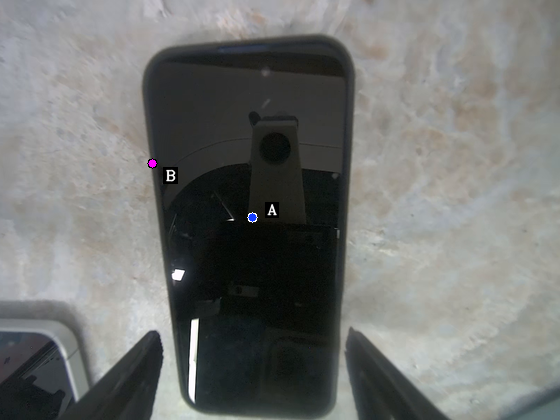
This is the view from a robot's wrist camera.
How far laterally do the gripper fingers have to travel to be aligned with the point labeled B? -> 41 millimeters to the left
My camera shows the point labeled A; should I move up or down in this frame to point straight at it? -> up
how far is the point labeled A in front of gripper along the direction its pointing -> 25 millimeters
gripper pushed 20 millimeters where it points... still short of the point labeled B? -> yes
